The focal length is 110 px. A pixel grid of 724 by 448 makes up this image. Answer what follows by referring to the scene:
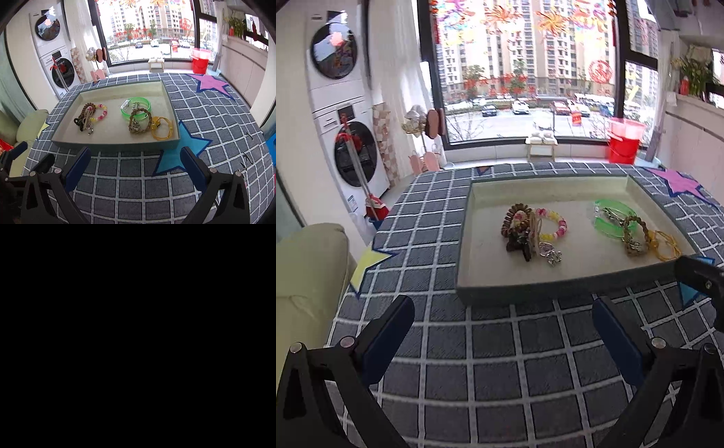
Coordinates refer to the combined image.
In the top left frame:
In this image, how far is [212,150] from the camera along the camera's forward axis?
0.162m

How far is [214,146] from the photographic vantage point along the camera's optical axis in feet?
0.547

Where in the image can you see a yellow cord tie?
(162, 129)

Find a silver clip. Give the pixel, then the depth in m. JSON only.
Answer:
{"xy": [136, 104], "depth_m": 0.274}

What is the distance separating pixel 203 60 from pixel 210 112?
1672 mm

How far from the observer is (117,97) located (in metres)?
0.324

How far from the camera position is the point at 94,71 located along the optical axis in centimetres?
163.4

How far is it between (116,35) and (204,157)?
2.127 metres

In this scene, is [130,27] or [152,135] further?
[130,27]

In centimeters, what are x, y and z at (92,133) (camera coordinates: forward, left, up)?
(23.7, 10.2, -3.8)

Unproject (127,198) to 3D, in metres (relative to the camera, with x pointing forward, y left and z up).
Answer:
(0.134, 0.013, -0.130)

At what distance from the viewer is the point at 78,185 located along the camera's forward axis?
0.505ft

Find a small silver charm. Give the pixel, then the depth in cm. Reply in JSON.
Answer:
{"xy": [89, 129], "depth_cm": 23.9}

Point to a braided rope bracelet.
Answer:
(140,122)

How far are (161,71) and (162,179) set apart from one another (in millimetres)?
1852

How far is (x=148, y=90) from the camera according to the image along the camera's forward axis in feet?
1.041

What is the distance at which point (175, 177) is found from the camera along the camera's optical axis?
0.147 meters

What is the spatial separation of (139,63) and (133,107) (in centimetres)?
183.5

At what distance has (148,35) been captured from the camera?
1.471m

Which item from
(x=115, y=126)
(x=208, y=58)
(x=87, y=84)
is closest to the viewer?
(x=115, y=126)

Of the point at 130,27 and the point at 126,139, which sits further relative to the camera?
the point at 130,27
